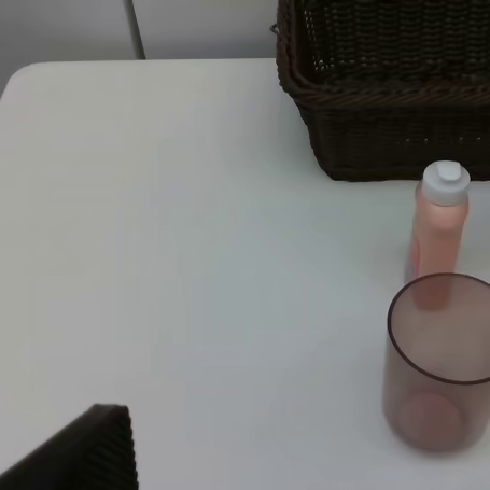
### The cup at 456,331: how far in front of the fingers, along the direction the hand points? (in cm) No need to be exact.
Around 24 cm forward.

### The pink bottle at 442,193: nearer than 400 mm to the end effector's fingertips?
yes

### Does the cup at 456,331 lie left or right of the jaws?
Right.

